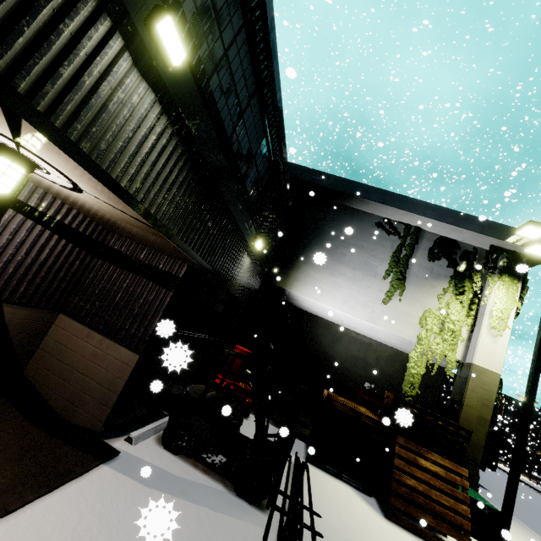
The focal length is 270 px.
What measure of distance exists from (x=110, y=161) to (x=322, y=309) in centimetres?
1166

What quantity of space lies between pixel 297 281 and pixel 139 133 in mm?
9838

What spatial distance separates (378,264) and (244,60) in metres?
9.70

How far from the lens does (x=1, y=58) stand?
6.39ft

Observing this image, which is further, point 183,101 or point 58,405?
point 58,405

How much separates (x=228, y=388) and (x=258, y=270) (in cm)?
495

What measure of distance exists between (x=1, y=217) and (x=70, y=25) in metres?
3.12

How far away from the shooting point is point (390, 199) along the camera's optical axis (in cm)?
1195

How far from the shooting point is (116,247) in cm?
571

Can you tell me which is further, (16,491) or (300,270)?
(300,270)

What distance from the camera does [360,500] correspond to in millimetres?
7078

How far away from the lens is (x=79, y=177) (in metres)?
2.57

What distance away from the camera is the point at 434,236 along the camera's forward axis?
1224 cm

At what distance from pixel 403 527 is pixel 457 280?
29.4 ft

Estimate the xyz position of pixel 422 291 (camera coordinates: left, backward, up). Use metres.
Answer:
(-6.52, -11.62, -0.89)

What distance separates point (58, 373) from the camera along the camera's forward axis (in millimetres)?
5070

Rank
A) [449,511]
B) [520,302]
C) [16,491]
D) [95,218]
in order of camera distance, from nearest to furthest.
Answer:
[16,491] → [95,218] → [449,511] → [520,302]

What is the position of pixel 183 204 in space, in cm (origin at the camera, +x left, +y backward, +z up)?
(145, -453, 111)

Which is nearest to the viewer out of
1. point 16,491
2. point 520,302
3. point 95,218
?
point 16,491

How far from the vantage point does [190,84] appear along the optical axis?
370 centimetres

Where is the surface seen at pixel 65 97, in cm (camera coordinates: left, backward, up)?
(182, -240, 153)

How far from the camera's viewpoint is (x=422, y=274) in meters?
11.8

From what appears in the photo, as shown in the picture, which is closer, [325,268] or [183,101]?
[183,101]
